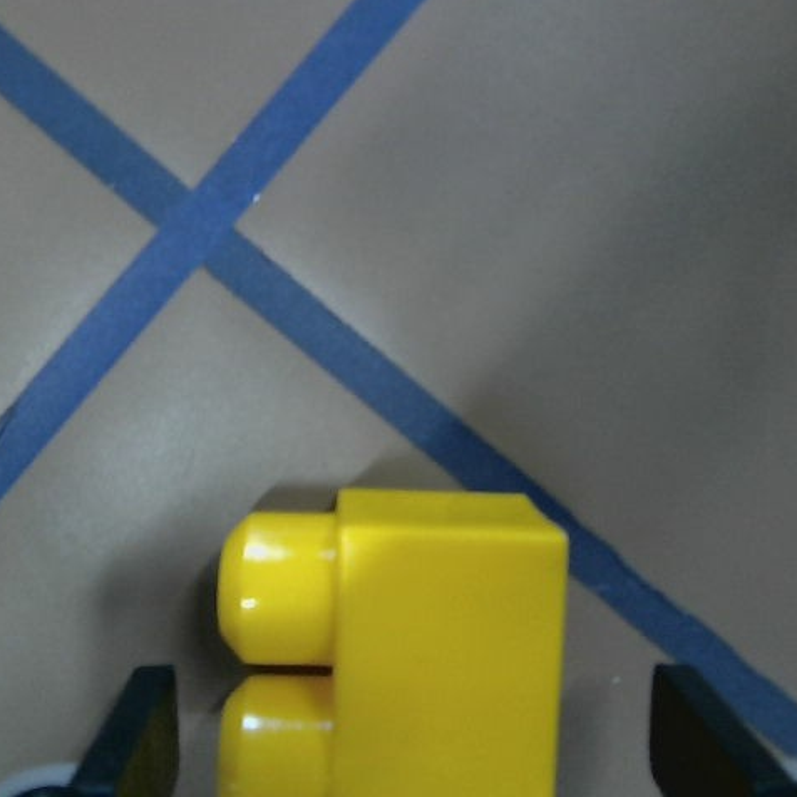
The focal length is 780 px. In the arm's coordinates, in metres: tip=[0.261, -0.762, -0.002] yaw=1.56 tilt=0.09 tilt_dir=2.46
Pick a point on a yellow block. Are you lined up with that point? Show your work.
Yellow block: at (422, 647)
Going straight down, the gripper lands at: (419, 676)
Offset right in the image: about -0.002 m
Offset up in the image: about 0.017 m
Image right, in the arm's axes = (cos(yaw), sin(yaw)) = (cos(1.56), sin(1.56)) = (0.011, 1.000)
Image up, in the arm's axes = (-sin(yaw), cos(yaw)) = (-1.000, 0.011)
Move = offset right * image right + offset up * image up = -0.002 * (0.011, 1.000) + 0.017 * (-1.000, 0.011) = (-0.017, -0.002) m
Goal = tip + move = (0.261, -0.762) + (-0.017, -0.002) = (0.244, -0.764) m
Distance to move = sqrt((-0.017)^2 + (-0.002)^2) = 0.017 m
Lined up (within 0.02 m)? 0.017 < 0.02, so yes
